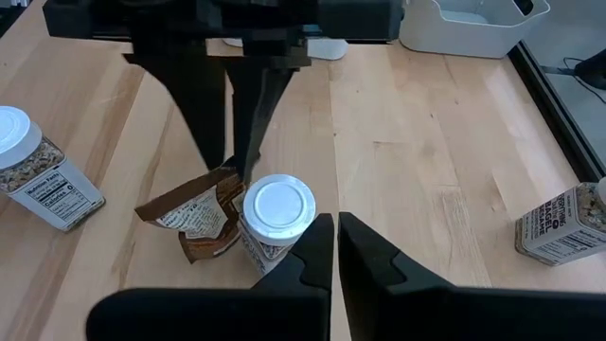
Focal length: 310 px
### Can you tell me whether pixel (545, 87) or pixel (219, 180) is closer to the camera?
pixel (219, 180)

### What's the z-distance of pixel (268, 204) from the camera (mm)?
188 millimetres

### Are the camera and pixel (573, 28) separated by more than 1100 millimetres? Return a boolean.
true

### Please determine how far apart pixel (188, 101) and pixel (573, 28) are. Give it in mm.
3246 millimetres

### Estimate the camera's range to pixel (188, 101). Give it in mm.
170 millimetres

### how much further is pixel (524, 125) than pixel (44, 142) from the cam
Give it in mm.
200 millimetres

